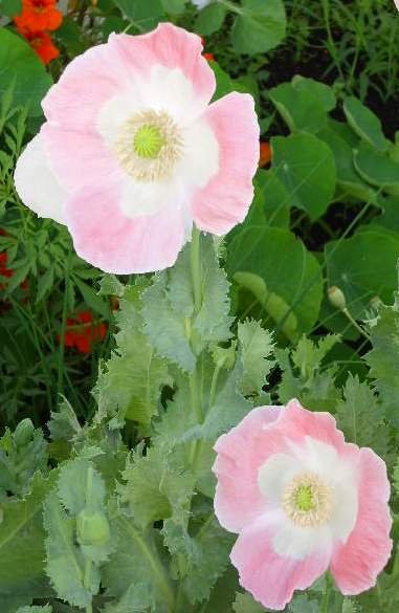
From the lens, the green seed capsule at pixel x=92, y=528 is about 74.4 centimeters away.
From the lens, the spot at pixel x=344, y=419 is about 87.7 centimeters away.
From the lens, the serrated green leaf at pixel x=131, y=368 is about 89.4 centimeters away.
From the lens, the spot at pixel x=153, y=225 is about 69.9 centimeters away.
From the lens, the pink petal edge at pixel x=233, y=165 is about 68.4 centimeters away.
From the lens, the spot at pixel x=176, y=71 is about 68.8 centimeters away.
